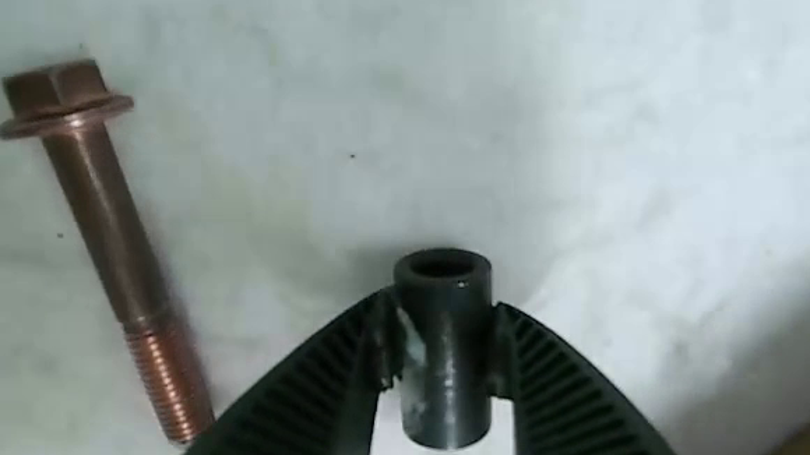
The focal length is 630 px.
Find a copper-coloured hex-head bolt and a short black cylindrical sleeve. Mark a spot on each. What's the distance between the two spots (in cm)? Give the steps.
Copper-coloured hex-head bolt: at (111, 250), depth ≈ 12.1 cm
Short black cylindrical sleeve: at (444, 348), depth ≈ 12.0 cm
Gap in the image plane ≈ 6.7 cm
Depth gap = 12.1 − 12.0 = 0.1 cm
Distance = √(gap in the image plane² + depth gap²) = √(6.7² + 0.1²) = 6.7 cm
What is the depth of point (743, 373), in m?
0.152
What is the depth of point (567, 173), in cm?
13.5
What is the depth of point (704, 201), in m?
0.139
